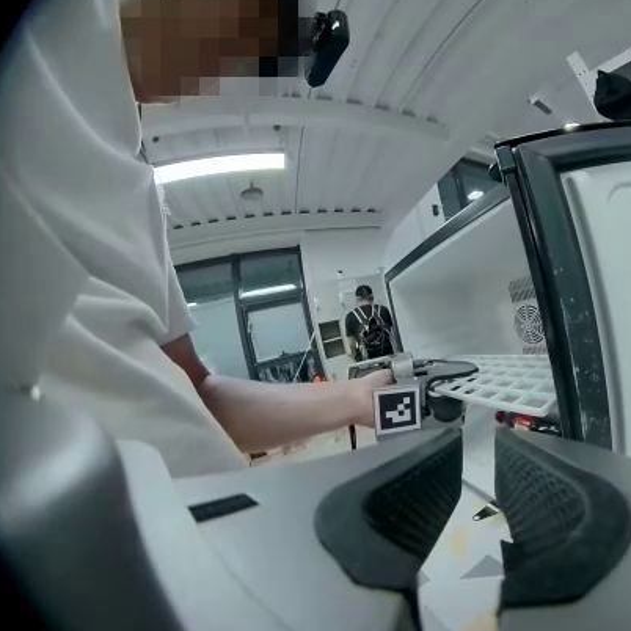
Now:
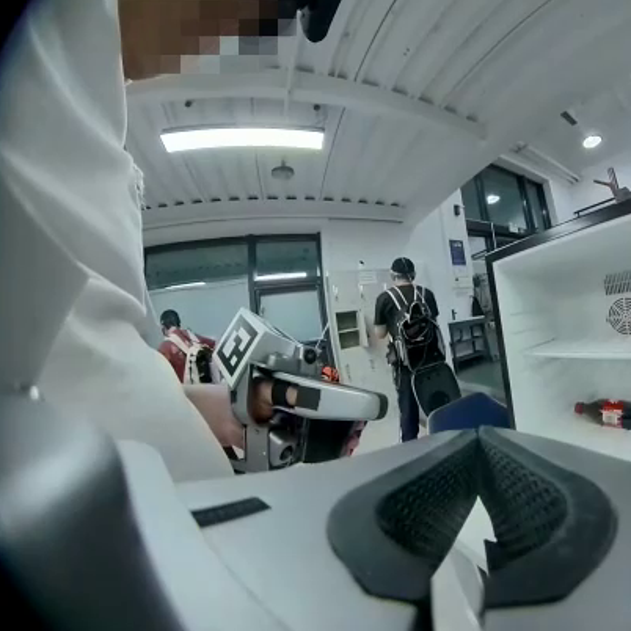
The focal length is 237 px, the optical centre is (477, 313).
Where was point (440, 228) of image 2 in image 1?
[419, 229]
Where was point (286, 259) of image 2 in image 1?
[270, 274]
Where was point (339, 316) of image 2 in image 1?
[322, 326]
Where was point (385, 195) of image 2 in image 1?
[359, 202]
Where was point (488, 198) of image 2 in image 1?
[470, 194]
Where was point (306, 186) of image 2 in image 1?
[280, 202]
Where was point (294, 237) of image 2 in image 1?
[276, 252]
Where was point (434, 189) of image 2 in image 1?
[407, 191]
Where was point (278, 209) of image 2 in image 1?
[257, 226]
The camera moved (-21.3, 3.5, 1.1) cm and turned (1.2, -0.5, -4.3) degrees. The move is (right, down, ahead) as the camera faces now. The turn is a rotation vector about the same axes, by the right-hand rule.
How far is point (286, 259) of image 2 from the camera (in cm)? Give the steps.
Same point in image 1: (270, 274)
Lens distortion: too large to triangulate
Depth by eye ≈ 260.5 cm
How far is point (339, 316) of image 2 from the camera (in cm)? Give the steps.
Same point in image 1: (322, 326)
Lens distortion: too large to triangulate
Depth by eye ≈ 240.1 cm
